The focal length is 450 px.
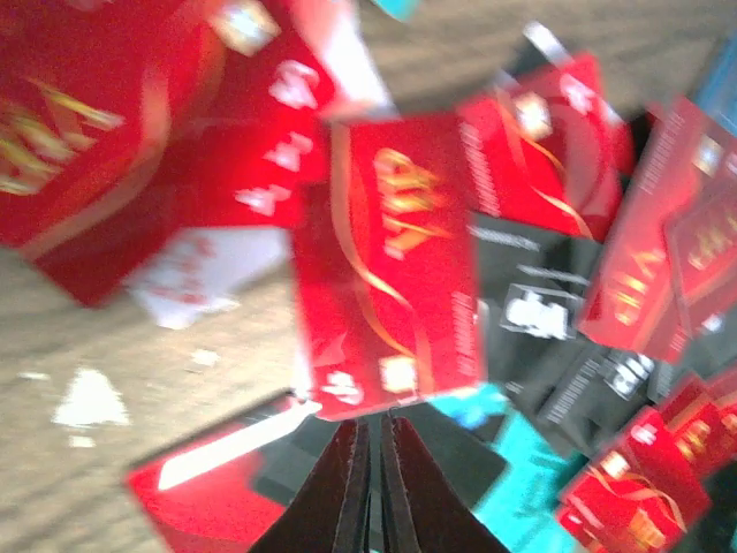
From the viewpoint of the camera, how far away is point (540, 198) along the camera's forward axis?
14.4cm

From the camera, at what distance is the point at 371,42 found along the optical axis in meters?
0.122

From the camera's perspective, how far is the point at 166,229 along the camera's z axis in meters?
0.112

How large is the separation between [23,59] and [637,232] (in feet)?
0.592

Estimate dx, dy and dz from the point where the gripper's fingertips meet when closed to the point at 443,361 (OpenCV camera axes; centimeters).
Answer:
(2.2, -0.9, 4.8)

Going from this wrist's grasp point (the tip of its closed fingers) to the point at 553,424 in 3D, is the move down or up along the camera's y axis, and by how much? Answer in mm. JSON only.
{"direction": "down", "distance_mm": 20}

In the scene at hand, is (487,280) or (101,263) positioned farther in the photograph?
(487,280)

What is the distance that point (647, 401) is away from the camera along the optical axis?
0.187m

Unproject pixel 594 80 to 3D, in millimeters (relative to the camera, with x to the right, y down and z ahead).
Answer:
(70, -63, 140)

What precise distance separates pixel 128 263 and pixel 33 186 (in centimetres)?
2.6

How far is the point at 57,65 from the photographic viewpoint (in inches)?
3.84

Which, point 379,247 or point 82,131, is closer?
point 82,131

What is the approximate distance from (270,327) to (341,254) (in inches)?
1.19

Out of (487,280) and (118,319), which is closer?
(118,319)

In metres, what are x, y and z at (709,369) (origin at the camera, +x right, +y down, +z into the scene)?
(0.146, 0.039, 0.194)

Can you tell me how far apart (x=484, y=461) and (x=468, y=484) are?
0.011 m

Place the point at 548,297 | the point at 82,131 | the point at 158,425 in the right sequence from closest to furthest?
the point at 82,131, the point at 158,425, the point at 548,297

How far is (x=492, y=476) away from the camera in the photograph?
0.569 feet

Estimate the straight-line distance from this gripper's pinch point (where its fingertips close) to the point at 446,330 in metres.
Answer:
0.055

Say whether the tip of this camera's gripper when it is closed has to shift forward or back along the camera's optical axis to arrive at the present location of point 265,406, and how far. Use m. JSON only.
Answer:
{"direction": "forward", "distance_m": 0.041}

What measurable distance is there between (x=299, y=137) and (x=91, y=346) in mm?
77

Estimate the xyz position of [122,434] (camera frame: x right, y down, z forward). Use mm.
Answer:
(-70, 43, 125)

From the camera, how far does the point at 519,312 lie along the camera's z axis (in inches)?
5.95

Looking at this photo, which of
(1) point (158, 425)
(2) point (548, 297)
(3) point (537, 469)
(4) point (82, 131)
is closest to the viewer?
(4) point (82, 131)

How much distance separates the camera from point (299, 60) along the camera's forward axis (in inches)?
4.43

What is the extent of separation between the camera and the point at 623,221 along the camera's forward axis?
15.3 centimetres

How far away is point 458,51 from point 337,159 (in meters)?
0.050
